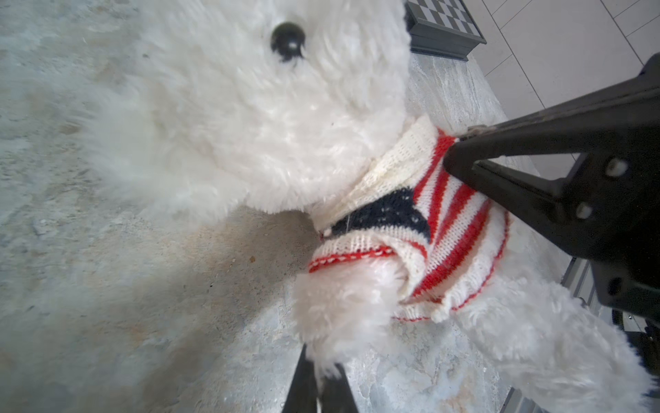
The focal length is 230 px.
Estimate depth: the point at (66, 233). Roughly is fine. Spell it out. One hundred sixteen millimetres
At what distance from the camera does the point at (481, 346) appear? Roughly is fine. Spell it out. One hundred forty-four millimetres
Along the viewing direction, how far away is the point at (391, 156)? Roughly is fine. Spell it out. One hundred fifteen millimetres
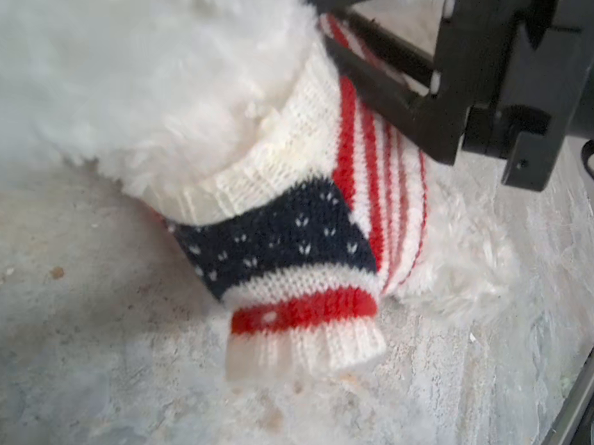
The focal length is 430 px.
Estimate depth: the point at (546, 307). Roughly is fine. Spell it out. Three hundred seventy-five millimetres
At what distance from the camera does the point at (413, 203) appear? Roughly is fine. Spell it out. One hundred sixty-five millimetres
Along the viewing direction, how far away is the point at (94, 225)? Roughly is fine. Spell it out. One hundred sixty-one millimetres
